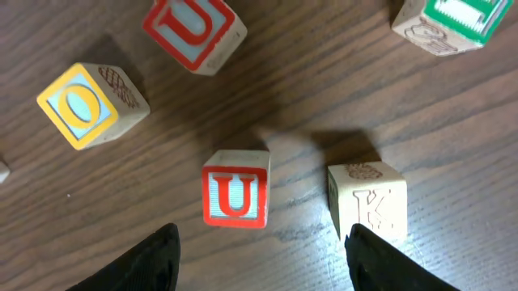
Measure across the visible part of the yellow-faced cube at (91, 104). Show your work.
True size: about 4.1 cm
Edges: (60, 130), (127, 76)
Size in pixels = sqrt((127 - 60)^2 + (130 - 76)^2) = 86 px
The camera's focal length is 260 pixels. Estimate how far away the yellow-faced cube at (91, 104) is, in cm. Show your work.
Distance = focal length * true size / size in pixels = 260 * 4.1 / 86 = 12.4 cm
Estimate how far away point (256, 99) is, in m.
0.14
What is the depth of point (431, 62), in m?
0.13
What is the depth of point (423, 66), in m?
0.13
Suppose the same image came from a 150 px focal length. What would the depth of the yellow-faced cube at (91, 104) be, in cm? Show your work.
Distance = focal length * true size / size in pixels = 150 * 4.1 / 86 = 7.2 cm
